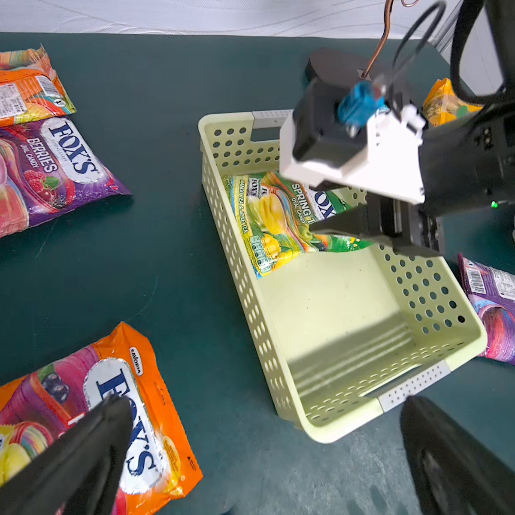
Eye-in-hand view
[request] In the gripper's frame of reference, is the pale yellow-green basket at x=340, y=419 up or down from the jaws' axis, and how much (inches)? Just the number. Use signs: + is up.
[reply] -4.2
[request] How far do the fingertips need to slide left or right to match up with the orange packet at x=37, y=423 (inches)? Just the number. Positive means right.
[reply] -6.4
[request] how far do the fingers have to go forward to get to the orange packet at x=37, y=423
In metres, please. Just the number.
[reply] 0.068
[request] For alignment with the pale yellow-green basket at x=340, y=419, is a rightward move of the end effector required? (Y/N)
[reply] Y
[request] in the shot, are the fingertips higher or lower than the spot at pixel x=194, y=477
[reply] higher
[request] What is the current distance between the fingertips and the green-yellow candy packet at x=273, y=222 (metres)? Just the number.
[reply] 0.254
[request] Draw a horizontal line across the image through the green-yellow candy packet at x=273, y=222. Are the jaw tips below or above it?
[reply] below
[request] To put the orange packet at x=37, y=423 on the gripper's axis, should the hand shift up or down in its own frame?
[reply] down
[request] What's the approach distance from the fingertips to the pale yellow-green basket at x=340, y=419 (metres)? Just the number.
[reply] 0.071
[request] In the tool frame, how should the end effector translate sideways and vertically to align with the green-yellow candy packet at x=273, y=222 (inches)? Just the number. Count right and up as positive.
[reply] 0.3, -1.5
